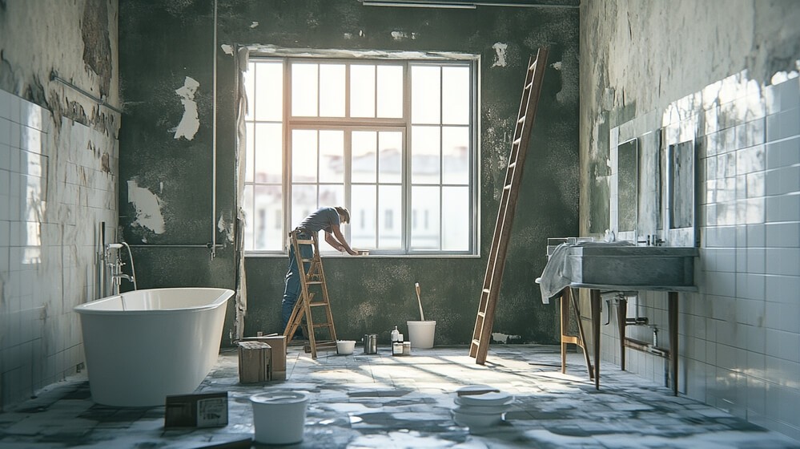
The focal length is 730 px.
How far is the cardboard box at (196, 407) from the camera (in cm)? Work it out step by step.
Opposite edges: (164, 412), (228, 409)
Actual size ≈ 35.2 cm
Apparent size = √((228 − 164)² + (412 − 409)²) = 64 px
Distance from the camera = focal length × actual size ÷ apparent size = 730 × 35.2 ÷ 64 = 401.5 cm
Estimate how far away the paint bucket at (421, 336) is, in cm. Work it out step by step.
Opposite edges: (408, 334), (435, 334)
Actual size ≈ 26.8 cm
Apparent size = 435 − 408 = 27 px
Distance from the camera = focal length × actual size ÷ apparent size = 730 × 26.8 ÷ 27 = 724.6 cm
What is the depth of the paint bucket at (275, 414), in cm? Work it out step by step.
Opposite edges: (250, 400), (308, 400)
Actual size ≈ 29.8 cm
Apparent size = 308 − 250 = 58 px
Distance from the camera = focal length × actual size ÷ apparent size = 730 × 29.8 ÷ 58 = 375.1 cm
